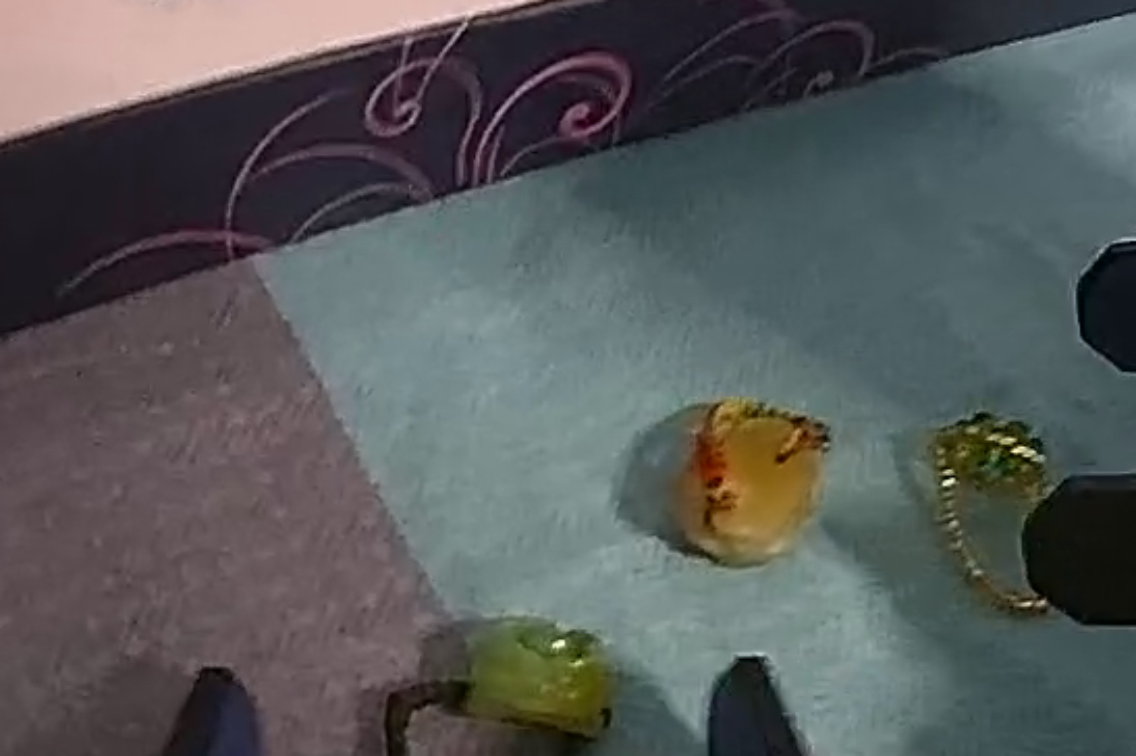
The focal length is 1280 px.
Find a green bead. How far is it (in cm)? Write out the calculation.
Location: (528, 669)
Edges: (469, 662), (616, 688)
Span in pixels = sqrt((616 - 469)^2 + (688 - 662)^2) = 149 px
Actual span ≈ 1.6 cm
Depth = focal length * actual span / span in pixels = 1280 * 1.6 / 149 = 13.7 cm
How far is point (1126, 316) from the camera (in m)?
0.156
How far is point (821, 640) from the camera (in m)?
0.141
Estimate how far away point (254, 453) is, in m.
0.153
